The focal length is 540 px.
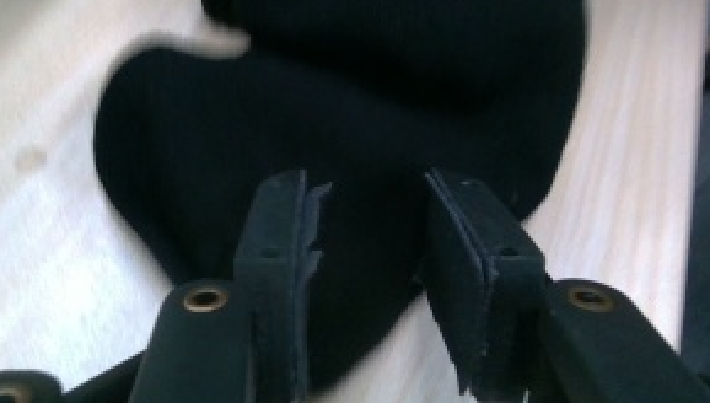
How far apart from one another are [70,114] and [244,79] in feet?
0.140

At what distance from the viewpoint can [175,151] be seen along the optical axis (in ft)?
0.309

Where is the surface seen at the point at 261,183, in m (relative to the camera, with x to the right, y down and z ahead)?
(-0.016, -0.003, 0.091)

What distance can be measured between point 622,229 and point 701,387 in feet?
0.314

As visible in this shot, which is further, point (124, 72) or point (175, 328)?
point (124, 72)

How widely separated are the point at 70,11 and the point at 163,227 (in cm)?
7.0

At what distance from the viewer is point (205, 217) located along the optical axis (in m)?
0.091

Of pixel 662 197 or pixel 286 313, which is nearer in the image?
pixel 286 313

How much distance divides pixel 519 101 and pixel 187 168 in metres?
0.076

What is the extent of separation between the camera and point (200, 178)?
9.4 cm

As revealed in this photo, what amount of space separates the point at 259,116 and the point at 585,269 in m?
0.089

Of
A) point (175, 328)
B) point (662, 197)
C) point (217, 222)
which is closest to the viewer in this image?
point (175, 328)

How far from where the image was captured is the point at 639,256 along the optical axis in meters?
0.142

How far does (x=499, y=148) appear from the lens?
119mm

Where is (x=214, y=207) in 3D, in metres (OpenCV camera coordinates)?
(-0.025, 0.001, 0.092)

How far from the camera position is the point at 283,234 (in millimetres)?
75

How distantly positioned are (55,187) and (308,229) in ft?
0.200

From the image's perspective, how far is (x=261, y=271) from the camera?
6.9 cm

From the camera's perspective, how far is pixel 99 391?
0.060 meters

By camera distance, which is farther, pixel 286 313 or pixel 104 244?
pixel 104 244

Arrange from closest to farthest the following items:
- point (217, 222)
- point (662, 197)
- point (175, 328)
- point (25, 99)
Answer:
point (175, 328), point (217, 222), point (25, 99), point (662, 197)

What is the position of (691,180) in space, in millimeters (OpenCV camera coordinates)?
(95, -6, 158)

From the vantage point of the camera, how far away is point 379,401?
0.358 ft
